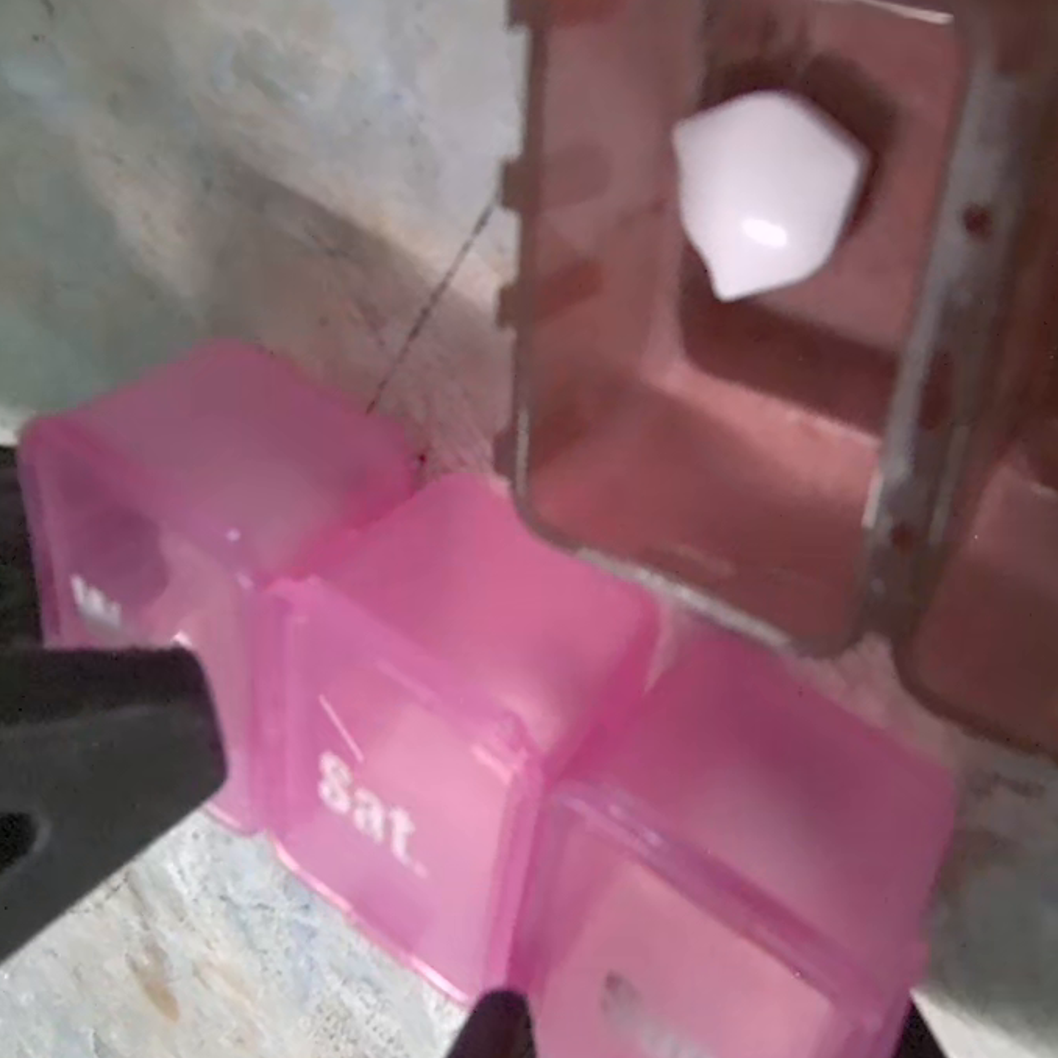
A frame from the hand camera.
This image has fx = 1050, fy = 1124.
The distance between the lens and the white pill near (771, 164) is 7 cm.
